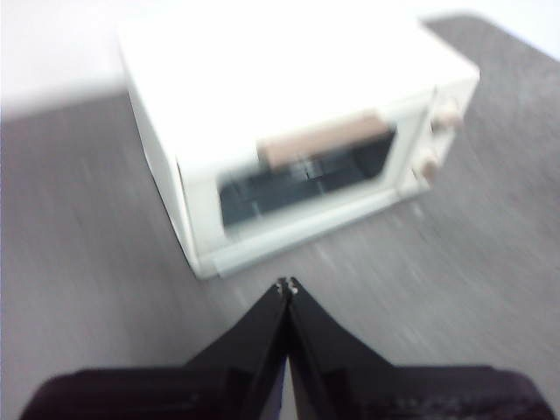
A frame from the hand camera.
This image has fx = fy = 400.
[request] Now find how far the oven at pixel (297, 131) is from the surface at (94, 99). In inches, please. Reply in plain English.
[reply] It comes to 20.0 in.
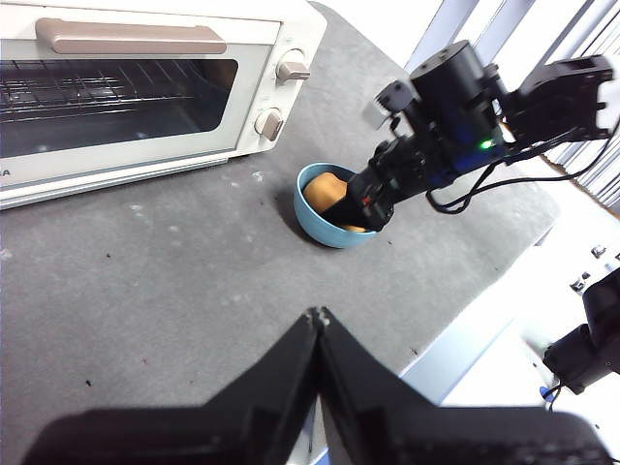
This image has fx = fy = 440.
[request] Now find how far the bowl at pixel (315, 218) is from the surface at (1, 171). In inches, please. Reply in plain English.
[reply] It comes to 11.4 in.
